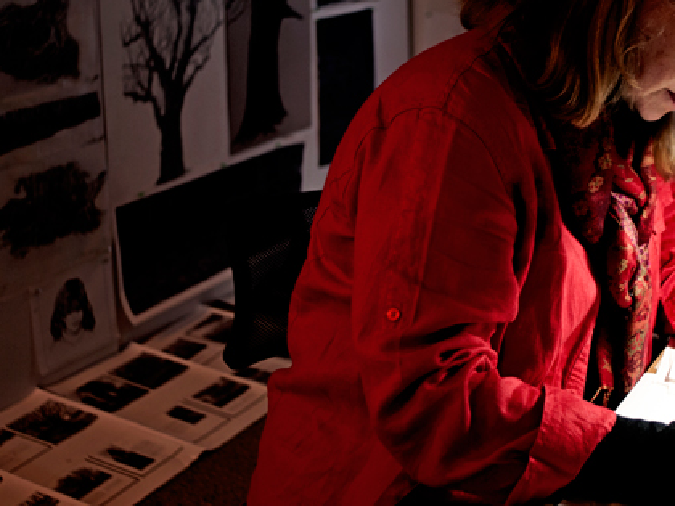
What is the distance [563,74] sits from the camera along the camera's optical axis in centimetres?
114

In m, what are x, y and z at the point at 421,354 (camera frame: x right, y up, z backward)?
(0.09, -0.11, -1.03)

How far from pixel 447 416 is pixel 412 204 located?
0.23 m

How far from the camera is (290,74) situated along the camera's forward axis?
3.49 metres

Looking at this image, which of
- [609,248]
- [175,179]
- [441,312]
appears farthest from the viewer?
[175,179]

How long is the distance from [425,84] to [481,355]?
1.02ft

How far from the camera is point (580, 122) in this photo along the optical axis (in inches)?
45.5

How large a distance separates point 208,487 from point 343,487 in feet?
4.75

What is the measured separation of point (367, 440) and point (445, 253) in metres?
0.28

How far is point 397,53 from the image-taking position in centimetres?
405

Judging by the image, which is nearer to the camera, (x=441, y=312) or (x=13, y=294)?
(x=441, y=312)

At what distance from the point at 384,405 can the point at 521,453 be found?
164 mm

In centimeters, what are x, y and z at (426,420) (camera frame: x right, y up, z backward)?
(10, -18, -105)

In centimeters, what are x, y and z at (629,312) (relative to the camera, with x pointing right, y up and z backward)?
(42, -9, -137)

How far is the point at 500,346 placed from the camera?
1.19 metres

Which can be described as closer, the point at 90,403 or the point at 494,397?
the point at 494,397

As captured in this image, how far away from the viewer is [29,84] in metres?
2.55

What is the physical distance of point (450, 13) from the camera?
3940 millimetres

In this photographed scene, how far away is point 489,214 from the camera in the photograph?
105 centimetres

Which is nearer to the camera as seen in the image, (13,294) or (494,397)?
(494,397)

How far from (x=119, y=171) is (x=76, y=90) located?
11.9 inches

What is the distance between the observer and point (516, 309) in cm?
112

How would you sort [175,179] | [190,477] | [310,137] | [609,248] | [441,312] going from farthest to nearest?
[310,137], [175,179], [190,477], [609,248], [441,312]
